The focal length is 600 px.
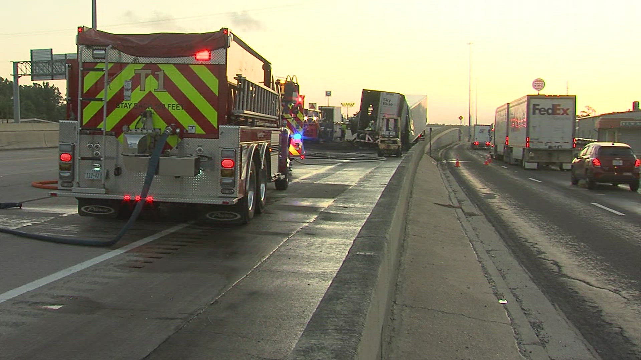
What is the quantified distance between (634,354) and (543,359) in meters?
0.85

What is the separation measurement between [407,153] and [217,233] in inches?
1072

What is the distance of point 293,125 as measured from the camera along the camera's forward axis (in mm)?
15469

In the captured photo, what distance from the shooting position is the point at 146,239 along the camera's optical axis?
820cm

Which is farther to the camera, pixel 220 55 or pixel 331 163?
pixel 331 163

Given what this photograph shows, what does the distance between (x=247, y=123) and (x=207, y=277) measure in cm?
365

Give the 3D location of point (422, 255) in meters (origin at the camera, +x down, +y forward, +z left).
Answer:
(1.12, 8.87, -1.52)

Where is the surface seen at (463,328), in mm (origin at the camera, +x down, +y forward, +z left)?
(1378, 5512, -1326)

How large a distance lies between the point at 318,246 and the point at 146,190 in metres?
2.44

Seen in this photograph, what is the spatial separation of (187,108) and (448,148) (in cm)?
5922

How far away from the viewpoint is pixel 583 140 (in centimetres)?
5184

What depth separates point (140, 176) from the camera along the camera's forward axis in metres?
8.49

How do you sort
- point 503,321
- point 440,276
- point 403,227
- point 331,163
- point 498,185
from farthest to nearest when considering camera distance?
point 331,163 > point 498,185 > point 403,227 > point 440,276 > point 503,321

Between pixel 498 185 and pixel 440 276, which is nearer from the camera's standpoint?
pixel 440 276

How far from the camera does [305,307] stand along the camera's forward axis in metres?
5.31

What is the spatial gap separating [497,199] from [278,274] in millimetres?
11990

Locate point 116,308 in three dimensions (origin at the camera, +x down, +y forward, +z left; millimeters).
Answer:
(1113, 5168, 1767)

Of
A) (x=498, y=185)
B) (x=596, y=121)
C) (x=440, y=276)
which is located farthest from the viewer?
(x=596, y=121)

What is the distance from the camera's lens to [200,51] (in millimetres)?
8430

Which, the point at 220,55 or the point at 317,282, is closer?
the point at 317,282

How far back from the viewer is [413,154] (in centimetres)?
2839

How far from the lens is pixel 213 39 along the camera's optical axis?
8.45 metres

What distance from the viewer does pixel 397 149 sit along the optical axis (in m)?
36.4
